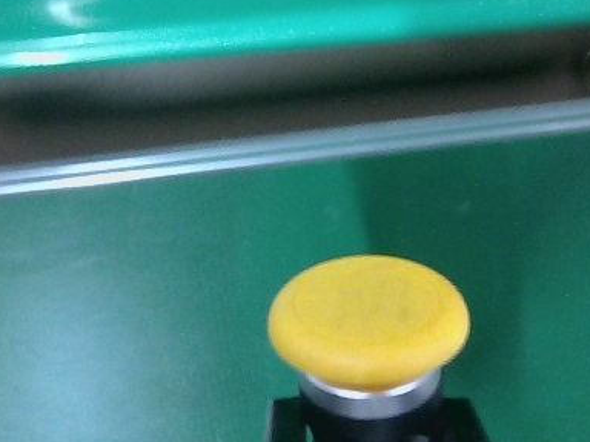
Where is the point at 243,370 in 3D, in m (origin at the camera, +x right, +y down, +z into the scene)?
(-0.015, 0.043, 0.208)

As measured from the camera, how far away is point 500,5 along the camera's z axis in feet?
0.69

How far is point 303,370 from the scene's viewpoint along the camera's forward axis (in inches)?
5.86

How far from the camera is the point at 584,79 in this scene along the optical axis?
243 mm

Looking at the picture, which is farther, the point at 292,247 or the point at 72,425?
the point at 72,425

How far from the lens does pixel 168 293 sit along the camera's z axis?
20.0cm

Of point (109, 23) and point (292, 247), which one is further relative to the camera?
point (109, 23)

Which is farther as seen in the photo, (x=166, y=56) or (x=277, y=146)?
(x=166, y=56)

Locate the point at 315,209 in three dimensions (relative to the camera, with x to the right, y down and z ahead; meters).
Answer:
(0.006, -0.003, 0.190)

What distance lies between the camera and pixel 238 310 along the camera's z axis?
0.662ft

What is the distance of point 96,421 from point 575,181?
5.99 inches

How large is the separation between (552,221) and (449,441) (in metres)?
0.08

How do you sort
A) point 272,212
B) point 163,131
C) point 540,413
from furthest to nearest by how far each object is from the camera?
point 163,131
point 540,413
point 272,212

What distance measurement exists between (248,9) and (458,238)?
0.314ft

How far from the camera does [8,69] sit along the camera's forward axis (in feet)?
0.72

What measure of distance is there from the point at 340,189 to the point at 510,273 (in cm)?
5.3

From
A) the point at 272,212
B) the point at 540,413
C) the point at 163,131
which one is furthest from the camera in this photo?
the point at 163,131

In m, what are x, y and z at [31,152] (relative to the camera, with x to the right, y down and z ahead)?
(-0.094, -0.025, 0.258)

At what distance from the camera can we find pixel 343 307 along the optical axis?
0.15m

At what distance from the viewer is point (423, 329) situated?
147mm

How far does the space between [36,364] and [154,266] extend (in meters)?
0.05

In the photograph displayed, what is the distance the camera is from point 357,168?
18.6 centimetres

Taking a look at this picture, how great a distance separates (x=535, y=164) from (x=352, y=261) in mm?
58
